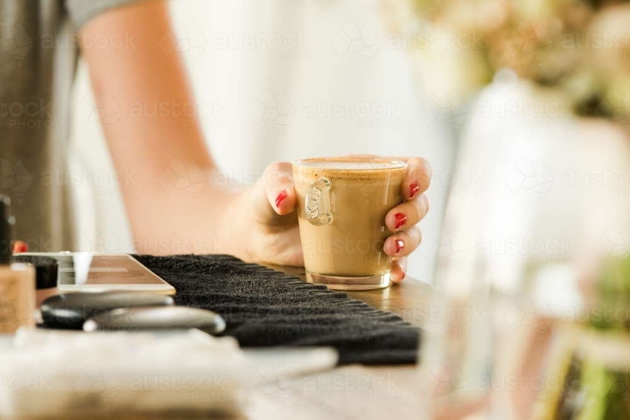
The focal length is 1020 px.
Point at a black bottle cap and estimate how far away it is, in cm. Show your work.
Pixel: (41, 269)
Edges: (14, 255), (56, 280)
Size in the image = √((56 - 14)² + (280 - 255)²) = 49 px
Actual size ≈ 3.1 cm
Depth = focal length · actual size / size in the image = 1020 · 3.1 / 49 = 64.5 cm
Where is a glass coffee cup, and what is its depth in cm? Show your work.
Pixel: (347, 219)
Edges: (344, 288), (347, 157)
Size in the image = √((347 - 344)² + (288 - 157)²) = 131 px
Actual size ≈ 9.4 cm
Depth = focal length · actual size / size in the image = 1020 · 9.4 / 131 = 73.2 cm
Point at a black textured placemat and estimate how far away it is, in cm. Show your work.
Pixel: (285, 308)
Edges: (137, 257), (416, 351)
Size in the image = √((416 - 137)² + (351 - 257)²) = 294 px
Actual size ≈ 18.1 cm
Depth = focal length · actual size / size in the image = 1020 · 18.1 / 294 = 62.8 cm
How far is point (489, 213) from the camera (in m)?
0.363
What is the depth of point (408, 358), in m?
0.551
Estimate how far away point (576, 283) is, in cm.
36.0
